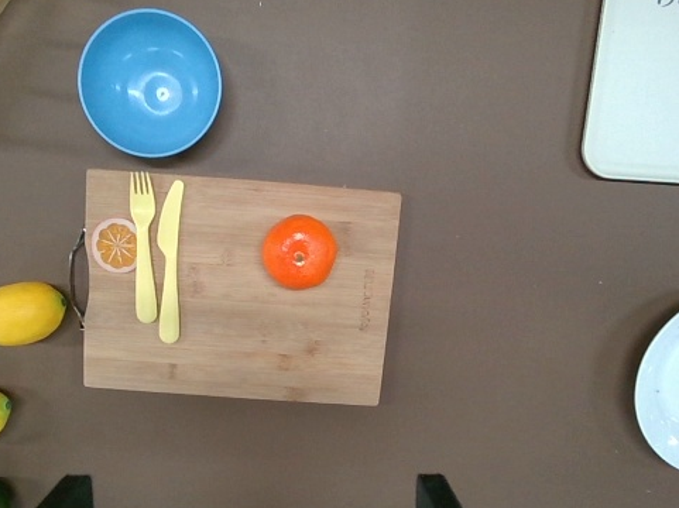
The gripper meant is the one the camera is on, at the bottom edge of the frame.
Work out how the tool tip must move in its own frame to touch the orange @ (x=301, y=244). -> right: 0.8 inches, then up: 2.5 inches, then forward: 14.7 inches
